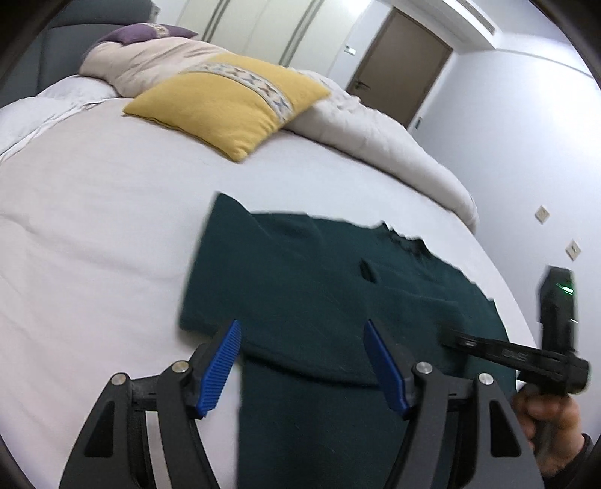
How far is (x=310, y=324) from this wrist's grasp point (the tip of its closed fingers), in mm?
54

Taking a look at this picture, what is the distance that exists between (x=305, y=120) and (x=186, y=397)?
69.8 cm

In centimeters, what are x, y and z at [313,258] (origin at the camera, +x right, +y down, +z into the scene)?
(1.3, -0.1, 24.4)

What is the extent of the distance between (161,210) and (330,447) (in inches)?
10.84

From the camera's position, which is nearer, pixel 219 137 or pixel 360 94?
pixel 219 137

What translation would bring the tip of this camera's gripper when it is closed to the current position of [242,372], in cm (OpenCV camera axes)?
(-4.0, 4.4, 1.2)

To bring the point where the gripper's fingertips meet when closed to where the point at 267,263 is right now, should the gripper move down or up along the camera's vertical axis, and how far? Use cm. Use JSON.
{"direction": "up", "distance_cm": 3.1}

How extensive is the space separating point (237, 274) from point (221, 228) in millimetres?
49

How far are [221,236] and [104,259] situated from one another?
0.12m

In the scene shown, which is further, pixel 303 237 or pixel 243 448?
pixel 303 237

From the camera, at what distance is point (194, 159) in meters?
0.32

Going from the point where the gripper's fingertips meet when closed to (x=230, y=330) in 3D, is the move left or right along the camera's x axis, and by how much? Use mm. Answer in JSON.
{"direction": "left", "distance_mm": 32}

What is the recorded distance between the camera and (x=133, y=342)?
0.12m

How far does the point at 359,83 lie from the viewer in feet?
6.11

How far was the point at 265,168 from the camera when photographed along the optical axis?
15.15 inches

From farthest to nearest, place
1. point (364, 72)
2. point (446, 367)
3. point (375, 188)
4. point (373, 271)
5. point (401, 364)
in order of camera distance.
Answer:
point (364, 72) → point (375, 188) → point (373, 271) → point (446, 367) → point (401, 364)

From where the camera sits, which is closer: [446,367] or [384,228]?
[446,367]

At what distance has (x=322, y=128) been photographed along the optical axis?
601 mm

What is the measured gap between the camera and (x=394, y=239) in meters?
0.36

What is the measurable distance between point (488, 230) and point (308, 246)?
5.013 feet

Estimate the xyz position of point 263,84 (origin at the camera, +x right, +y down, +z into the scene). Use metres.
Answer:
(-0.085, -0.397, 0.406)

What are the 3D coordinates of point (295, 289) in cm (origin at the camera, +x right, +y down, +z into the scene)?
(-0.5, 2.6, 19.9)

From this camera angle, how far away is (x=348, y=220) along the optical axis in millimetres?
364

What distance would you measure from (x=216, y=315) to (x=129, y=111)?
61.0 cm

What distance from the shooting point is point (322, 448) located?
11.5 centimetres

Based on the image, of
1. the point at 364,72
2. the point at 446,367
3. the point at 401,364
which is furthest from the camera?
the point at 364,72

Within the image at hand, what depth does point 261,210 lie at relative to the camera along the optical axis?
29.1cm
